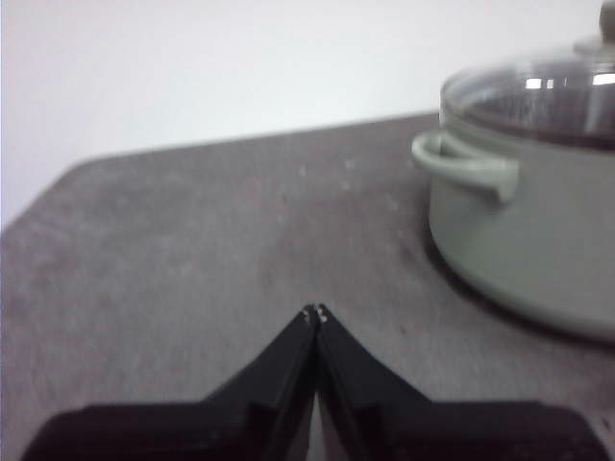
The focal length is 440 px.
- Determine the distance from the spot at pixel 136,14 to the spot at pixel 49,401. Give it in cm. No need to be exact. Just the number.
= 58
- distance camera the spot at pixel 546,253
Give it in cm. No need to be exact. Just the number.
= 25
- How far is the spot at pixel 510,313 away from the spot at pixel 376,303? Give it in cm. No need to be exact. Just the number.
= 10
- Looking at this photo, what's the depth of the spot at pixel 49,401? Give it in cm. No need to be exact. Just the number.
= 29
